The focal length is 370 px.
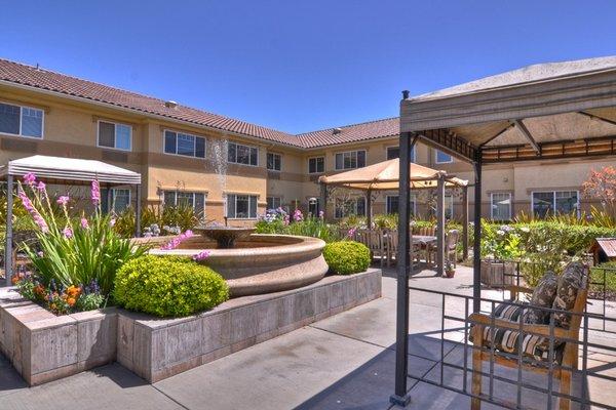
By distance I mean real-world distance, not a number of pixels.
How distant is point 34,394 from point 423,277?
822 cm

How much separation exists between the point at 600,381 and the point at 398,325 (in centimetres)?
217

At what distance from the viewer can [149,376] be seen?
368 centimetres

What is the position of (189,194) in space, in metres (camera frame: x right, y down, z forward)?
(-6.28, -0.57, 19.81)

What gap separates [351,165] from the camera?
25.7 m

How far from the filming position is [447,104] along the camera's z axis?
3096mm

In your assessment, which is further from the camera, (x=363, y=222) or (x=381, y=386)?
(x=363, y=222)

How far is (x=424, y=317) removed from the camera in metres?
5.92

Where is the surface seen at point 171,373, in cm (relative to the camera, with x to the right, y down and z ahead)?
(-139, 173, 383)

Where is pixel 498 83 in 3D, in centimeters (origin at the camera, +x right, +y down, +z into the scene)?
(151, -96, 296)

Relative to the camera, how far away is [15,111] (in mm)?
14375

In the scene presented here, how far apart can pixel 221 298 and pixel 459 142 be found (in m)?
3.43

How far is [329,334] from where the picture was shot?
201 inches

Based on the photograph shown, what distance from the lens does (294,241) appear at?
754cm

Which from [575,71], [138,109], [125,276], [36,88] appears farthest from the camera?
[138,109]

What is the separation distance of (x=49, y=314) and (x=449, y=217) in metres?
20.6

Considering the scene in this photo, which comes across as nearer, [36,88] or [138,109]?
[36,88]

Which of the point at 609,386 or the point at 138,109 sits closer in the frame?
the point at 609,386

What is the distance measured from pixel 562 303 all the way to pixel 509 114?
1.54 m

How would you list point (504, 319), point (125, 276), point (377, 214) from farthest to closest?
point (377, 214)
point (125, 276)
point (504, 319)

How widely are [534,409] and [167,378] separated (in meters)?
3.29

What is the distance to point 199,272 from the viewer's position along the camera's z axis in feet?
14.3

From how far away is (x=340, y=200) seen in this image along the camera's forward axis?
24844mm
